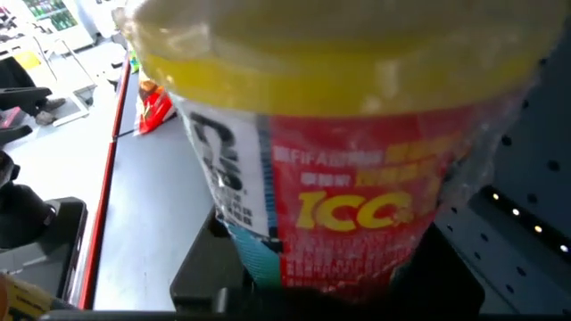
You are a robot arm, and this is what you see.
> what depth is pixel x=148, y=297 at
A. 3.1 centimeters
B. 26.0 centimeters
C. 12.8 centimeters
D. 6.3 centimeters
B
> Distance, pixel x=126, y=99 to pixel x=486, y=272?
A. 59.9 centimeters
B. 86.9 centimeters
A
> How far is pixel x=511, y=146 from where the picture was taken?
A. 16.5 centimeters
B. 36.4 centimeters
A
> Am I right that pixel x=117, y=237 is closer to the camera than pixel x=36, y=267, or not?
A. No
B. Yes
B
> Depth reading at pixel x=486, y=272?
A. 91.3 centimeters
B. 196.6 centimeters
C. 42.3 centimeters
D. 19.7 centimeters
D
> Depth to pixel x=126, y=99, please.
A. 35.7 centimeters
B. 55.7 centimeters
B
